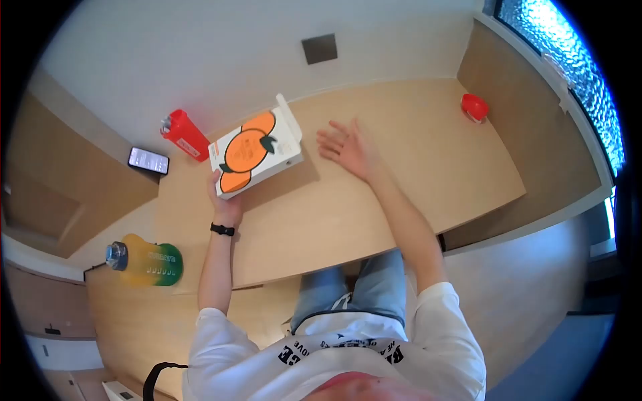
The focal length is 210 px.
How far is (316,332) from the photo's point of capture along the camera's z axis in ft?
1.676

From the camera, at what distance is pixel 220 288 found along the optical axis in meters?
0.415

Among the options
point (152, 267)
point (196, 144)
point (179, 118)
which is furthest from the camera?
point (196, 144)

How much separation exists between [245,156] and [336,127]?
0.228 m

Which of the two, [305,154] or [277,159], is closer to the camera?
[277,159]

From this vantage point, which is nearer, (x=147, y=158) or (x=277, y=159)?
(x=277, y=159)

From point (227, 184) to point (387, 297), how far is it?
0.512 m

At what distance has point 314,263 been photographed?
444 mm

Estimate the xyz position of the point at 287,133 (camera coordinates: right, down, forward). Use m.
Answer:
(-0.056, -0.163, 0.395)

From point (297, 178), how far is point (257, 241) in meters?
0.180

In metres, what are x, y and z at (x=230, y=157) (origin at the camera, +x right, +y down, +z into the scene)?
(-0.183, -0.122, 0.409)

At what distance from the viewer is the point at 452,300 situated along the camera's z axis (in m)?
0.261

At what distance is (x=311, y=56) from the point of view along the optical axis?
0.419 meters

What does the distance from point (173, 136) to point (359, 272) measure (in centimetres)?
71.9

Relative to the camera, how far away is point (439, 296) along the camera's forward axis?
269 mm

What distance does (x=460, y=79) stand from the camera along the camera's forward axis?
50.2 centimetres

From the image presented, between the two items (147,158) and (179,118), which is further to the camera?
(147,158)

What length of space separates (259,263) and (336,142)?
341 millimetres

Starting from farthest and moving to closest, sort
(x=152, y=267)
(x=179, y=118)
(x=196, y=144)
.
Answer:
(x=196, y=144) > (x=179, y=118) > (x=152, y=267)

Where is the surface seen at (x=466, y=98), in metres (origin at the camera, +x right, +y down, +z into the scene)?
(0.486, -0.368, 0.447)

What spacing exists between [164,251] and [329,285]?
503 millimetres

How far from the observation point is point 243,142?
41.2 cm

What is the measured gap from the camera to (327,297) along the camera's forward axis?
0.596 metres
